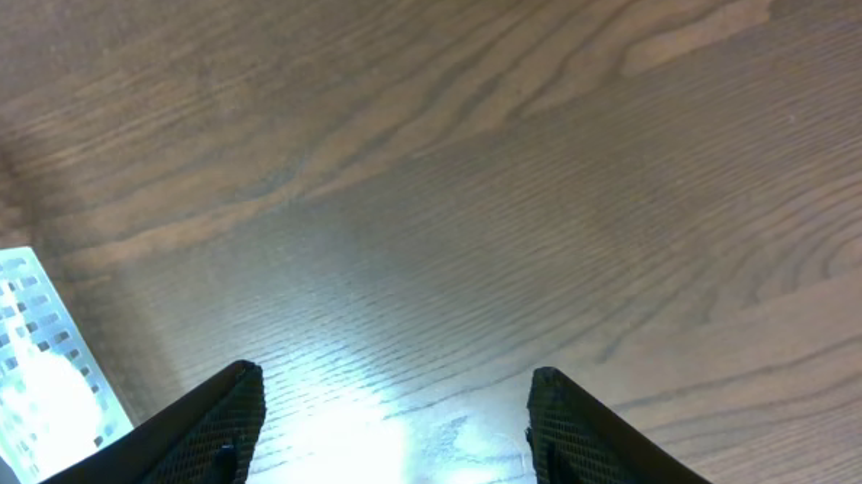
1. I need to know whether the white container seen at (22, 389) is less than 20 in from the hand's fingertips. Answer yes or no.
yes
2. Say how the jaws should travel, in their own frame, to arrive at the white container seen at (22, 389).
left 8.2 in; down 4.7 in; forward 4.9 in
